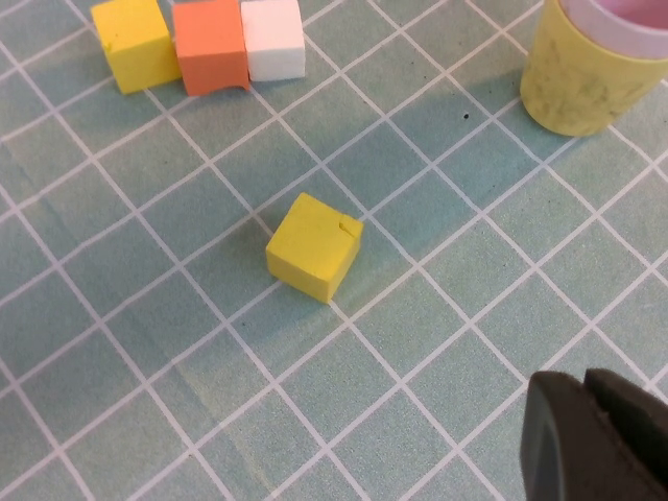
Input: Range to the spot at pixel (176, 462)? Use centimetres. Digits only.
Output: 31
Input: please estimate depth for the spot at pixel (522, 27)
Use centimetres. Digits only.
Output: 42
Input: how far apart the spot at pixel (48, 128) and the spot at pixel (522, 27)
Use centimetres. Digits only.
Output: 30
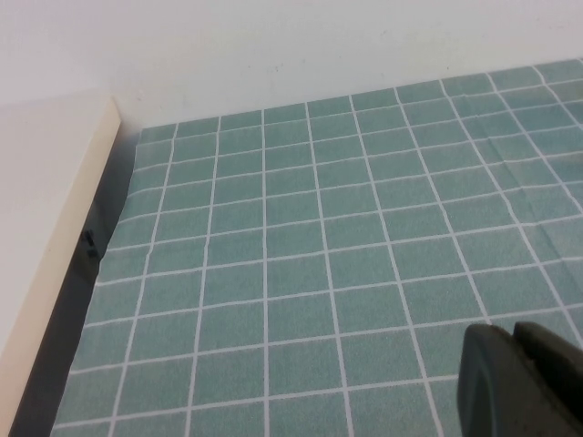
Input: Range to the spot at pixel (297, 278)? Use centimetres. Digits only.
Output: 43
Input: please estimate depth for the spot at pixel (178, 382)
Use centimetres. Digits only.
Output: 37
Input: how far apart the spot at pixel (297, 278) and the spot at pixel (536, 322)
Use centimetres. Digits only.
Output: 17
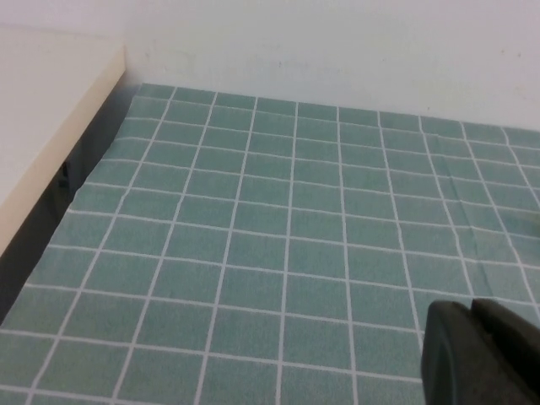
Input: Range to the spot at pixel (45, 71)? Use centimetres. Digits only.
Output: 53
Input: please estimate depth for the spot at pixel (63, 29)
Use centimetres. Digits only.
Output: 60
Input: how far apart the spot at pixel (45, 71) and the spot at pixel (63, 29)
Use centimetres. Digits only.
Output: 11
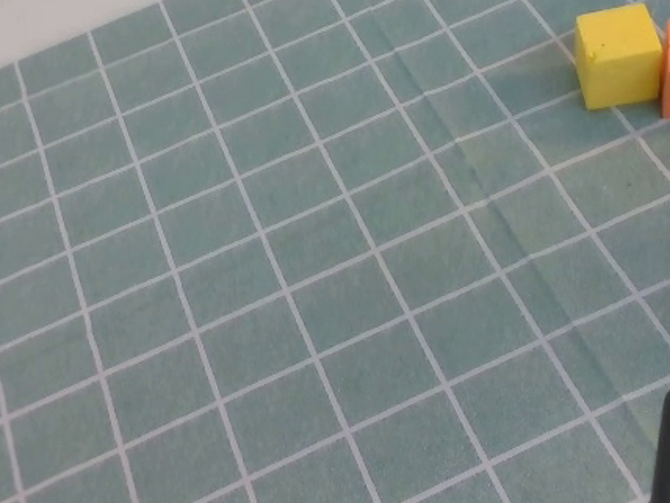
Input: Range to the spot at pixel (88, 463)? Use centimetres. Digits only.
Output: 45
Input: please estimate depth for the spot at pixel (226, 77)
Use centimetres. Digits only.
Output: 59
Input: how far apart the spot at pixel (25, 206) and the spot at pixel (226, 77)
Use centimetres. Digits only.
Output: 14
